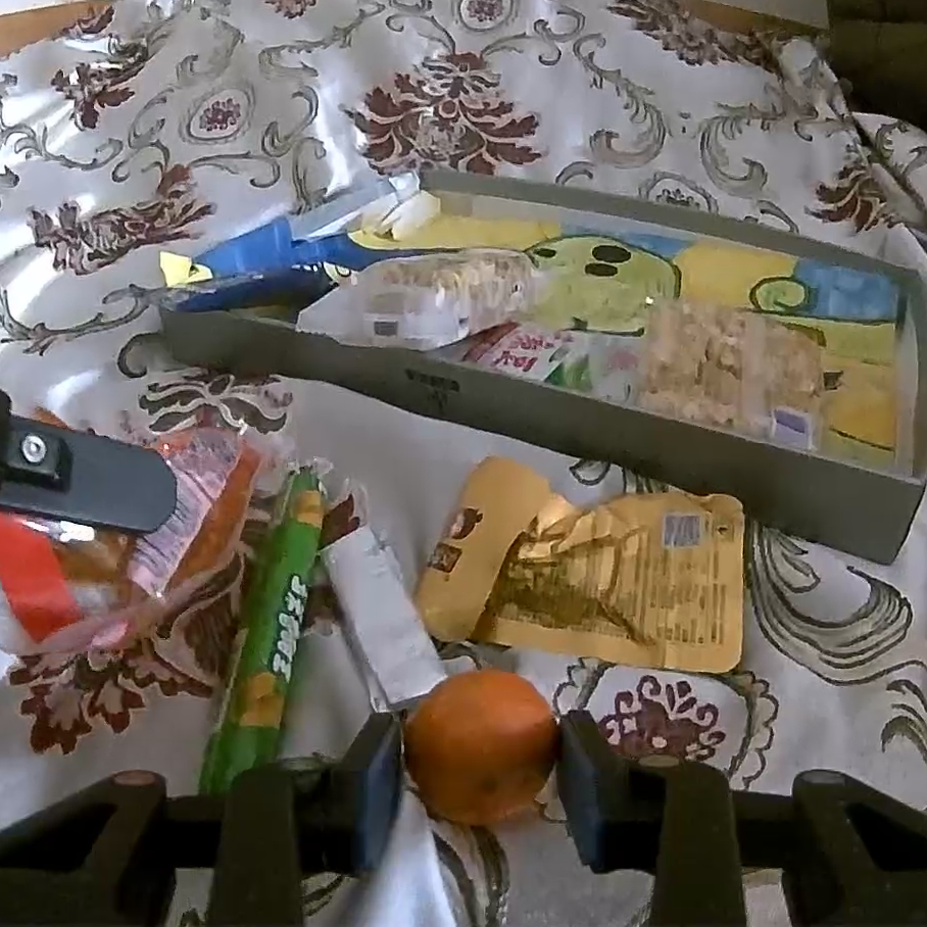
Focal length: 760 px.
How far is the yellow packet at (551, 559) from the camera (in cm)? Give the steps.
Real size ≈ 9.6 cm
Opposite edges: (438, 544), (743, 586)
Size in pixels = √((743 - 438)² + (586 - 544)²) = 308 px
Distance = focal length × real size / size in pixels = 760 × 9.6 / 308 = 23.7 cm
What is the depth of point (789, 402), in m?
0.26
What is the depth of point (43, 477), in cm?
11.9
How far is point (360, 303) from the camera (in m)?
0.26
